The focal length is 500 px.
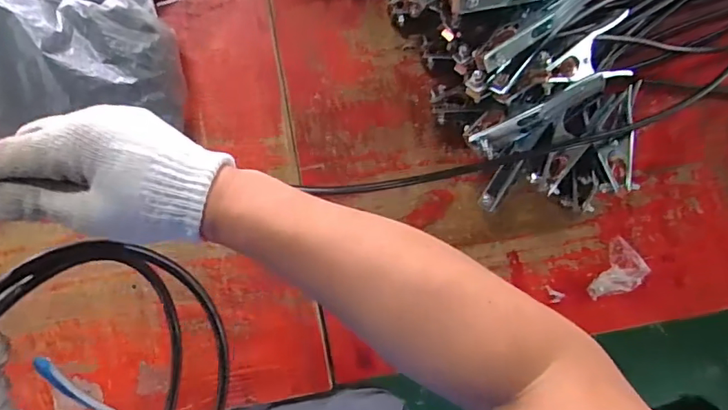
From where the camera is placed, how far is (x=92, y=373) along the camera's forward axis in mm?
641

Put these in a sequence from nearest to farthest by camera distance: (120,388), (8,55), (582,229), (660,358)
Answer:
(8,55), (120,388), (582,229), (660,358)

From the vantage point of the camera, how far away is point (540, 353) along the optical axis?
280 millimetres

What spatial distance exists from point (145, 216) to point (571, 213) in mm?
567

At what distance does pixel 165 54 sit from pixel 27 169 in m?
0.38

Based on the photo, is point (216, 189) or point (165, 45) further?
point (165, 45)

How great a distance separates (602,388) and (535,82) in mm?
388

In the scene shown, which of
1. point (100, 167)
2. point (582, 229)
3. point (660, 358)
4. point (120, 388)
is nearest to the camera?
point (100, 167)

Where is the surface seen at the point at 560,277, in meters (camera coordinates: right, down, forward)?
(0.271, 0.100, 0.700)

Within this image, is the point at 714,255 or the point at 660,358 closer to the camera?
the point at 714,255

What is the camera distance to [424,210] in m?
0.68

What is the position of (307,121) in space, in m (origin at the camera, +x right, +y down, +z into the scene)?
(-0.078, -0.114, 0.687)

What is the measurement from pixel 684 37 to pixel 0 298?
2.945 ft

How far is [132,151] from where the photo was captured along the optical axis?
29.7 cm

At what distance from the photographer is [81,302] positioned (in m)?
0.65

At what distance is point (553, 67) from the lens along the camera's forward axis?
56.3cm

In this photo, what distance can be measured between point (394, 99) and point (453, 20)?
0.14 metres

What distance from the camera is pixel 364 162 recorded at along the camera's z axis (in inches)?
27.10

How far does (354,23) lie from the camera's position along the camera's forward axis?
708 mm

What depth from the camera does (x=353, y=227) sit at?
32.4cm

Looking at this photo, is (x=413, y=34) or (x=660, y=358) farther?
(x=660, y=358)

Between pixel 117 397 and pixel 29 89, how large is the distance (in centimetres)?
39.1

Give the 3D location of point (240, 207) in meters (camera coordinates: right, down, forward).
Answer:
(-0.078, 0.002, 0.316)
